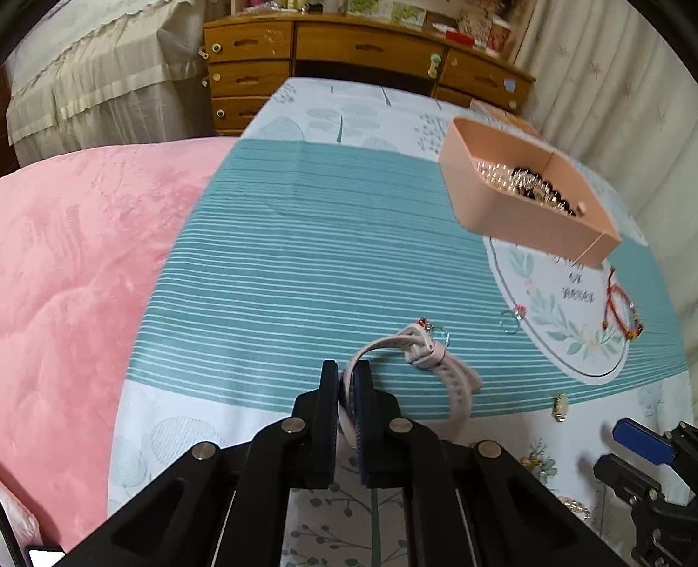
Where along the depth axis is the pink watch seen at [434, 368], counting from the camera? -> 14.4 cm
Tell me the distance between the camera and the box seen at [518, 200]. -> 17.5 cm
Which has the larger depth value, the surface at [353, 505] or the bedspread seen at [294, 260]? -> the bedspread seen at [294, 260]
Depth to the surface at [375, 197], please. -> 21.5 cm
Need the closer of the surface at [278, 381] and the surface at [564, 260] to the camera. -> the surface at [278, 381]
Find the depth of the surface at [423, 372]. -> 14.6 cm
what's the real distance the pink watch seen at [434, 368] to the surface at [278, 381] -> 8.2 cm
